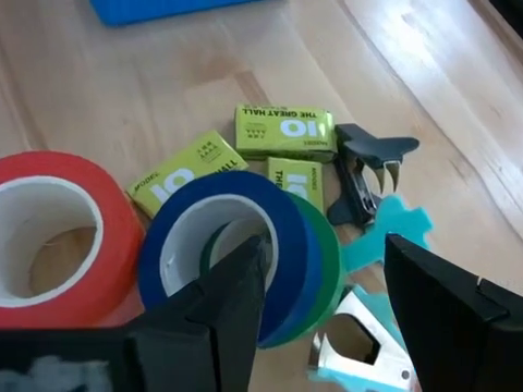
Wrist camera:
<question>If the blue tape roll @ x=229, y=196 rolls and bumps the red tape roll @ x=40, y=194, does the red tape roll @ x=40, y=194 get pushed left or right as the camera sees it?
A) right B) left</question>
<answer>B</answer>
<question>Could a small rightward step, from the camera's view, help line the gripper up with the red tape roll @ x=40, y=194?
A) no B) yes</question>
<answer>A</answer>
